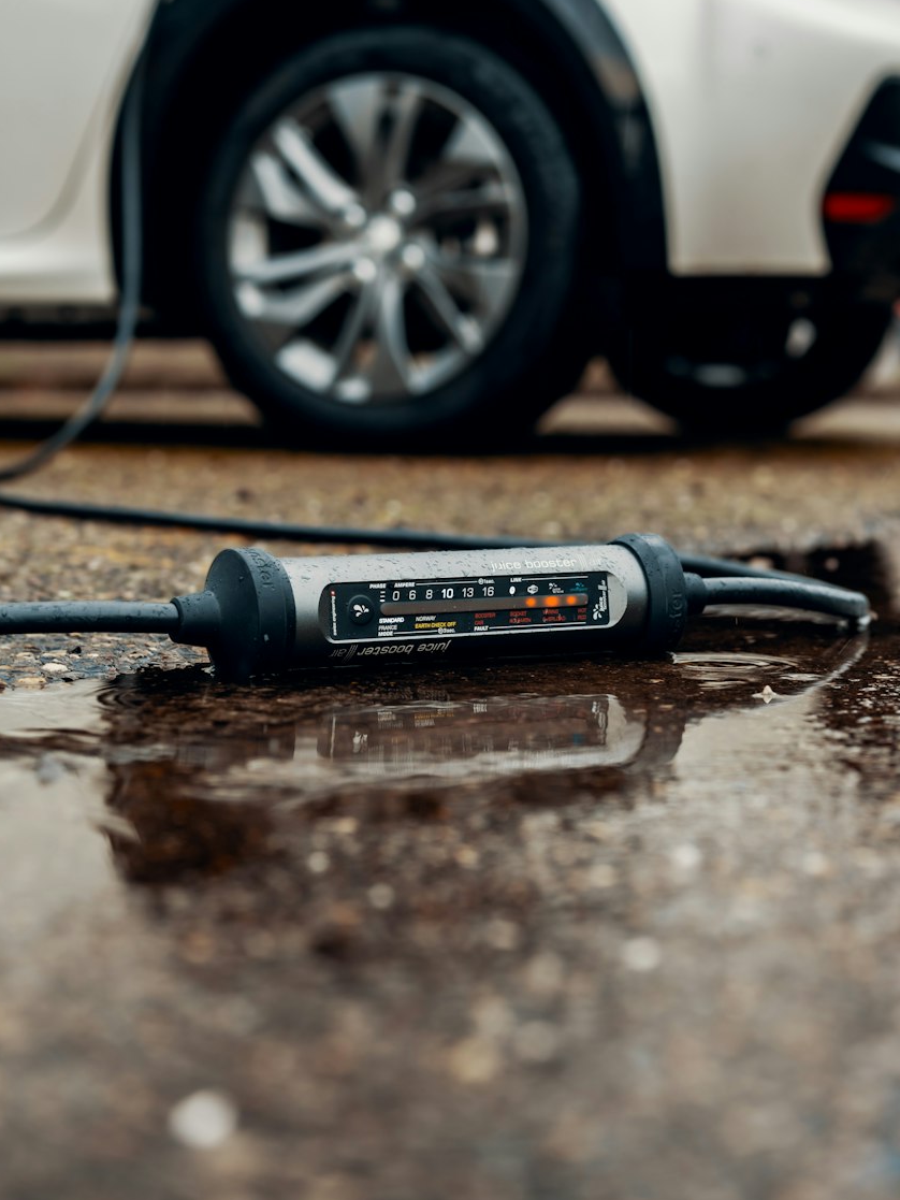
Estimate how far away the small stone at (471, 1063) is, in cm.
85.7
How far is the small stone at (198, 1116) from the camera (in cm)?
79.8
